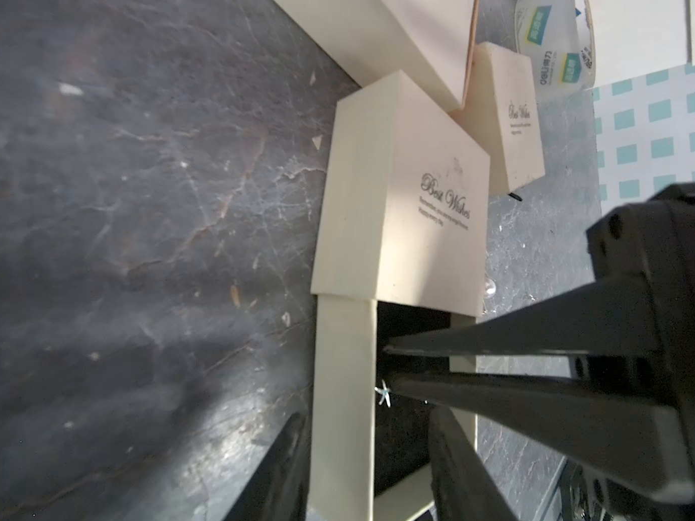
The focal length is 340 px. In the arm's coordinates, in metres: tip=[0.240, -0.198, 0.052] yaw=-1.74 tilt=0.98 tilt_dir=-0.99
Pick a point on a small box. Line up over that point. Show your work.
Small box: pixel (500, 114)
Going straight down, the gripper lands at: (286, 400)
Gap right in the picture: about 0.108 m
Gap up in the picture: about 0.127 m
Picture right, in the arm's axes = (cos(yaw), sin(yaw)) = (cos(-1.74), sin(-1.74)) = (-0.168, -0.986)
Picture up, in the arm's axes = (-sin(yaw), cos(yaw)) = (0.986, -0.168)
Move = gap right * picture right + gap up * picture up = 0.108 * (-0.168, -0.986) + 0.127 * (0.986, -0.168) = (0.107, -0.128) m
New position = tip + move = (0.240, -0.198) + (0.107, -0.128) = (0.347, -0.326) m
Length of the move = sqrt(0.107^2 + (-0.128)^2) = 0.167 m
Lined up to begin with (within 0.02 m)? 0.167 >= 0.02, so no
